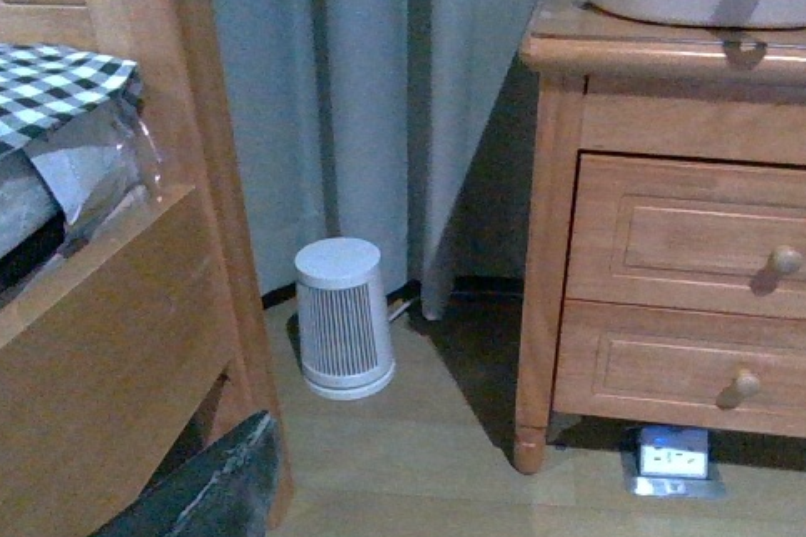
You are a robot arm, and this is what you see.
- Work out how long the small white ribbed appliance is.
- 22.2 cm
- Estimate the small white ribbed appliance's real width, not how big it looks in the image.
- 11.7 cm
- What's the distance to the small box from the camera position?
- 78.7 cm
